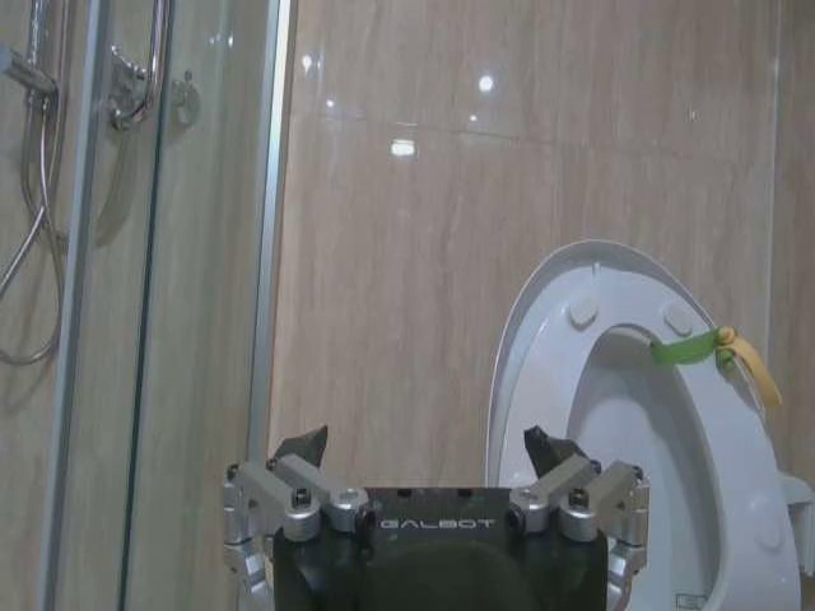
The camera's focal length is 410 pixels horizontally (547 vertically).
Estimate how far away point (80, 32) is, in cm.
86.2
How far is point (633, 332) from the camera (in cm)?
56.9
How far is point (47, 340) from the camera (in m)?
0.852
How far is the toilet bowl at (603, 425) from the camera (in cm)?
53.0
